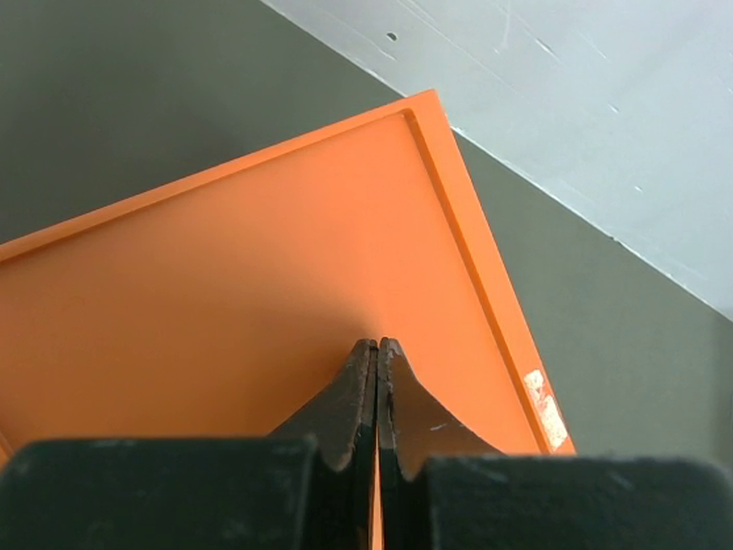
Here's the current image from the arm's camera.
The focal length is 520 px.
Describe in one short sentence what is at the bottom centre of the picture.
It is a dark gripper with two pointed fingers.
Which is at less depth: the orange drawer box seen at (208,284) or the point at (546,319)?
orange drawer box seen at (208,284)
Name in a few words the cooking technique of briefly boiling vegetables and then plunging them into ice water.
Blanching
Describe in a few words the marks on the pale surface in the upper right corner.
Small scratches and chips
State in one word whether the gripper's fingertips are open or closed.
Closed
